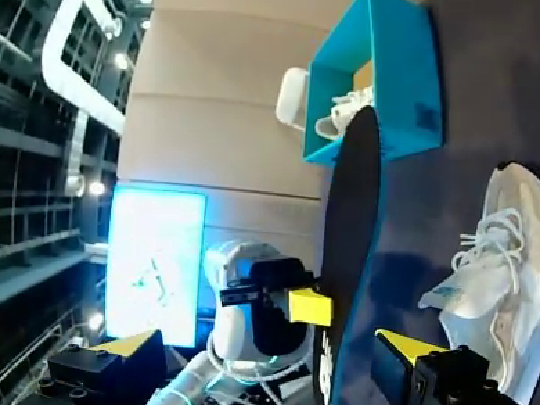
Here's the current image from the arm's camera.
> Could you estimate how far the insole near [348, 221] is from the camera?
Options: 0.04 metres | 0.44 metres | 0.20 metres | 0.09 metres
0.20 metres
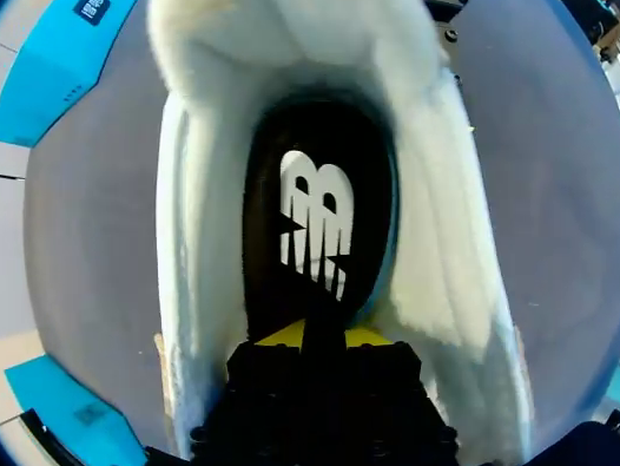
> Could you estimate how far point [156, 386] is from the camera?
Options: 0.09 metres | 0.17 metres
0.17 metres
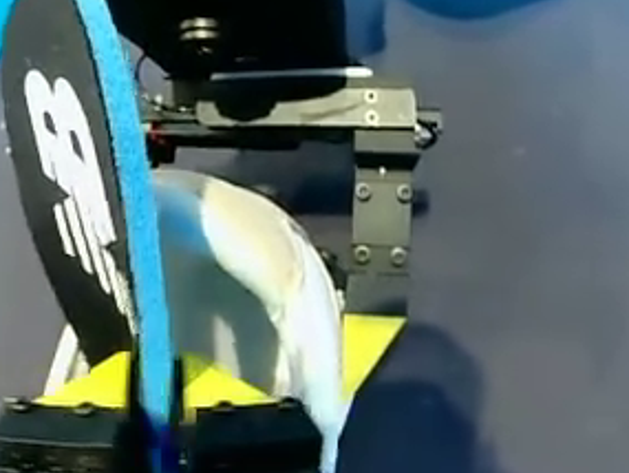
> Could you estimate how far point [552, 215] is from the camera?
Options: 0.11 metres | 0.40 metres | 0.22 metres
0.22 metres
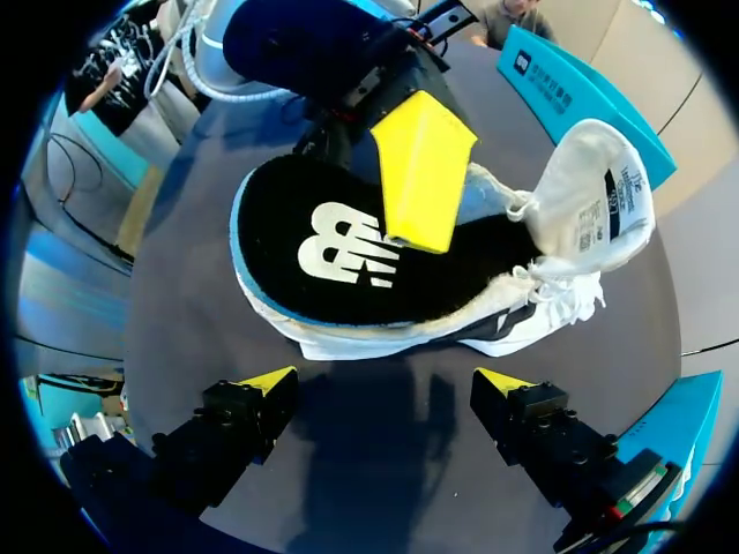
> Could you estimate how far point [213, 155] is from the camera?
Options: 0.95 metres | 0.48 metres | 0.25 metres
0.25 metres
